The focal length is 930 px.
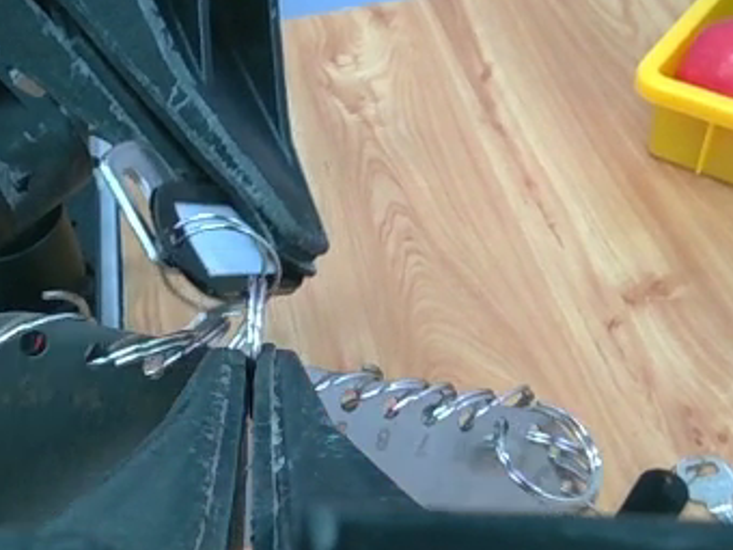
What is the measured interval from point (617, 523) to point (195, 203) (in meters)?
0.14

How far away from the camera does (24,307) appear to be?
0.48m

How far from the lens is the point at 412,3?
71.4 cm

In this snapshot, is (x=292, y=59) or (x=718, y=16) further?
(x=292, y=59)

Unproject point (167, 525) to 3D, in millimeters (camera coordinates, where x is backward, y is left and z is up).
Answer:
(-77, 17, -21)

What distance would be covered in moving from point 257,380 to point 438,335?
0.38 metres

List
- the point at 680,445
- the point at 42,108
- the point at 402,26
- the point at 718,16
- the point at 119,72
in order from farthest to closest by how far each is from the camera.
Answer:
the point at 402,26 → the point at 718,16 → the point at 680,445 → the point at 42,108 → the point at 119,72

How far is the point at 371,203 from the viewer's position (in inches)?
22.43

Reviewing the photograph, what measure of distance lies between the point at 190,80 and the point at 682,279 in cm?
40.5

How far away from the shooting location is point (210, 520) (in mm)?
79

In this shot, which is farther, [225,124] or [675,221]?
[675,221]

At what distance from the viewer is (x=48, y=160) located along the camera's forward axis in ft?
1.38

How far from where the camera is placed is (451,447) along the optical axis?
17.2cm

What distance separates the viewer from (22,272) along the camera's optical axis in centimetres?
46.3

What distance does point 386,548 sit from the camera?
0.114ft

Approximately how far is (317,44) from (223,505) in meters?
0.63

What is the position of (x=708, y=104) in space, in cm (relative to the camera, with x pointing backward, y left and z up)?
(-52.0, -18.1, 9.2)

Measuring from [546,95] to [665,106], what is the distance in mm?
99

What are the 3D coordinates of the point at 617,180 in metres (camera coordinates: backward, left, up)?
(-0.573, -0.147, 0.057)

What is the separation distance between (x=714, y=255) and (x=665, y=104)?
87mm

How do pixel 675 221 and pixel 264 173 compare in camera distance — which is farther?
pixel 675 221

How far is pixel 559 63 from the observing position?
65.3 centimetres

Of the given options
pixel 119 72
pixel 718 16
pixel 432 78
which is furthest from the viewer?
pixel 432 78
